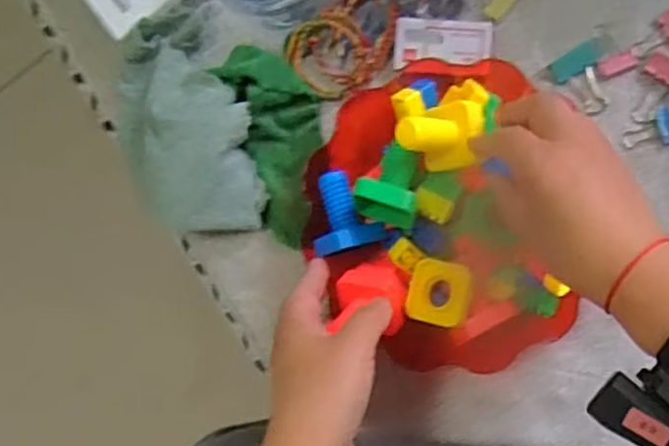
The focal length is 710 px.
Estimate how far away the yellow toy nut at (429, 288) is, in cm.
48.6
